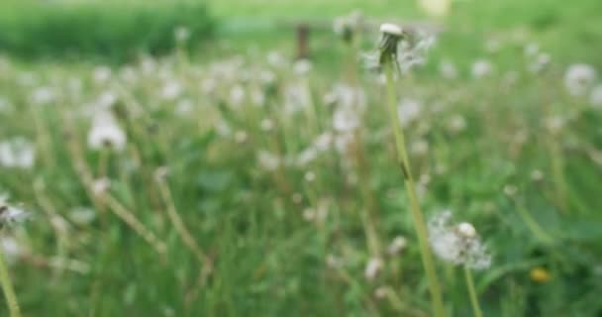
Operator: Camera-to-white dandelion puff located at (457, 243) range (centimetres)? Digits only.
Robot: 61.3
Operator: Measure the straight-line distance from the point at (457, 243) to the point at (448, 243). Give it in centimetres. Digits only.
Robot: 0.6
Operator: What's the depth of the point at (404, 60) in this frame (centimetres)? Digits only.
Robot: 56.7
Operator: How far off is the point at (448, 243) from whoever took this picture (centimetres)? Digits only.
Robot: 61.7
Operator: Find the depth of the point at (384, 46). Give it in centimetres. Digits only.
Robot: 54.1
